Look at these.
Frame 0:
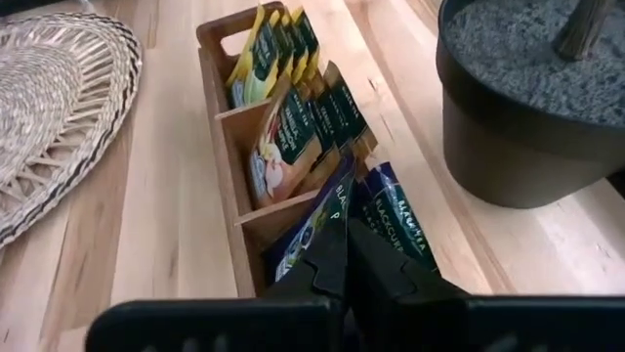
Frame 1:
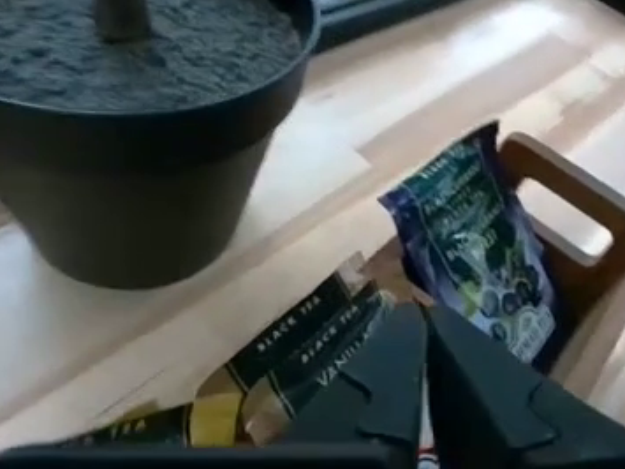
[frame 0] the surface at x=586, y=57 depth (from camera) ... 5 in
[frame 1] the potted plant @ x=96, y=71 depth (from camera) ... 7 in
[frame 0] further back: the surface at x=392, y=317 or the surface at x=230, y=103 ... The surface at x=230, y=103
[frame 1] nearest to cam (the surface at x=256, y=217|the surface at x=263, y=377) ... The surface at x=263, y=377
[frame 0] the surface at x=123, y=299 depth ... 8 in
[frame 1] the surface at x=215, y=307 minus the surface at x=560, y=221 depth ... -2 in
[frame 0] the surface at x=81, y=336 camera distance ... 7 in
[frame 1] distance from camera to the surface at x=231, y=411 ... 5 in
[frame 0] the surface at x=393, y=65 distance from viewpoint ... 11 in
